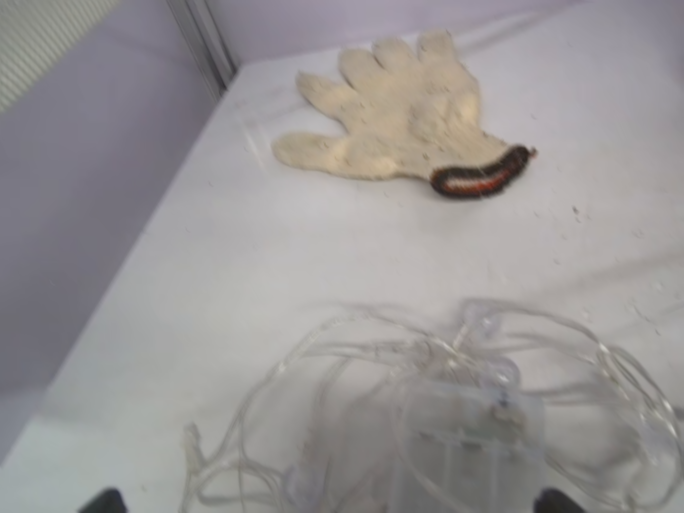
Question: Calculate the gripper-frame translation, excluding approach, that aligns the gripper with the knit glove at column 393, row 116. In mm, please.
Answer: Right by 41 mm / up by 57 mm

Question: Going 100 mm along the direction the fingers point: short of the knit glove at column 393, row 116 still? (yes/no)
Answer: Yes

